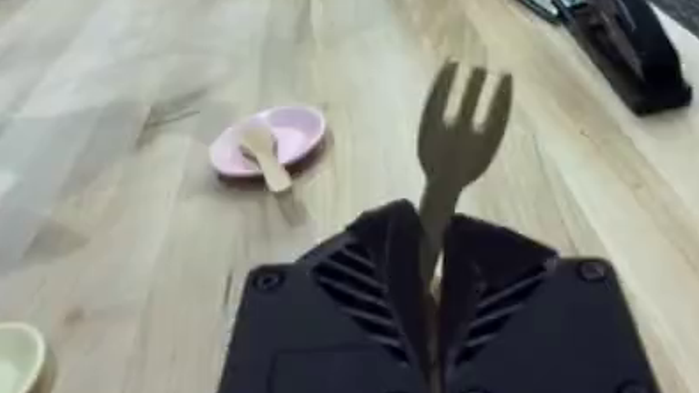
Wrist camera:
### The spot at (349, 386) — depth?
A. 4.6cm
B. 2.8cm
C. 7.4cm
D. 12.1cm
D.

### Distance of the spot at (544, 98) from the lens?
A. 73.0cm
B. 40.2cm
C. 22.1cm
B.

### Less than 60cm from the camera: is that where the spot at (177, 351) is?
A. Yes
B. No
A.

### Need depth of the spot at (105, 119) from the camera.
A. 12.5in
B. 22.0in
B.

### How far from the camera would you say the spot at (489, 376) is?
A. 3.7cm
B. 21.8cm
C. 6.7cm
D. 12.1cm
D.

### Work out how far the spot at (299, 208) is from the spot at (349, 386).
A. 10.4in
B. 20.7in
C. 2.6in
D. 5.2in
A.

